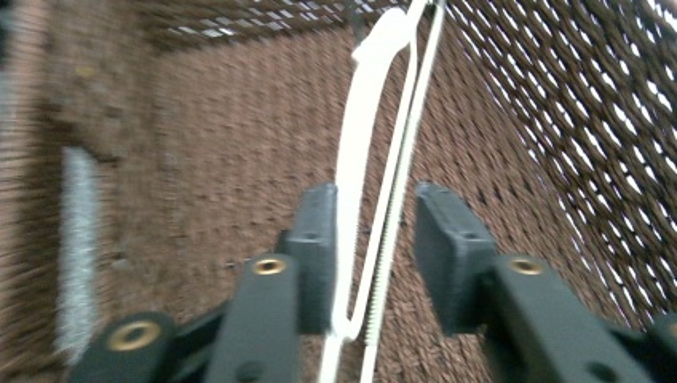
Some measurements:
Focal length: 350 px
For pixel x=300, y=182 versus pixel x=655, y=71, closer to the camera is pixel x=655, y=71.
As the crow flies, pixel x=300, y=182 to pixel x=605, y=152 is seven inches.
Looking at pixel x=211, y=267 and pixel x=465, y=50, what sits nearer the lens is pixel x=211, y=267.
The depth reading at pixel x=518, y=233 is nine inches.
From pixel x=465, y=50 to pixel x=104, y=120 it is ten inches.
